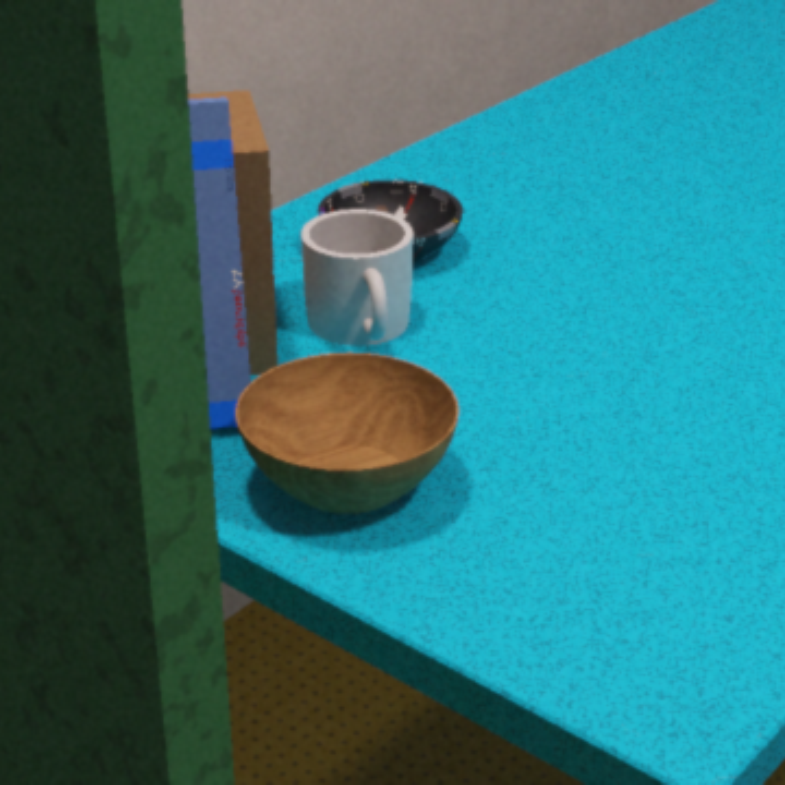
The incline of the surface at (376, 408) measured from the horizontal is 54 deg.
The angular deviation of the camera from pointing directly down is 59 deg.
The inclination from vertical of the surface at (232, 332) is 17 deg.
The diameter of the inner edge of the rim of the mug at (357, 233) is 6.2 centimeters.
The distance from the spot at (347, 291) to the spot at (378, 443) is 12.9 centimeters.
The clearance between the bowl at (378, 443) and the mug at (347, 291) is 6.6 centimeters.
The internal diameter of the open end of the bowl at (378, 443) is 11.9 centimeters.
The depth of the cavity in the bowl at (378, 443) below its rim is 4.6 centimeters.
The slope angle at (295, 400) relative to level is 61 deg.
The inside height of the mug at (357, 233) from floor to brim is 5.6 centimeters.
